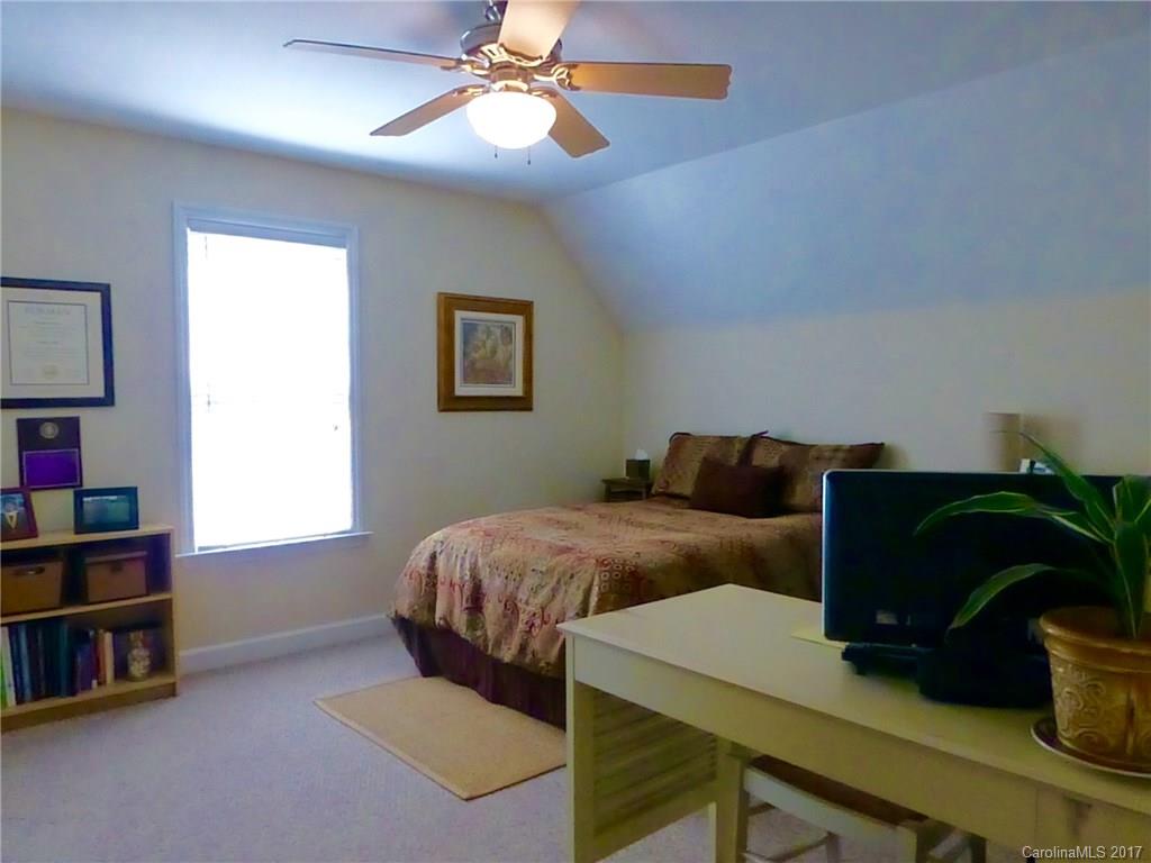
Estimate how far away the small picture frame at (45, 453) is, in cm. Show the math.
Edge pixels: (49, 417), (49, 490)
True size ≈ 30.5 cm
Size in the image = 490 - 417 = 73 px
Focal length ≈ 800 px
Distance = focal length × true size / size in the image = 800 × 30.5 / 73 = 334.2 cm
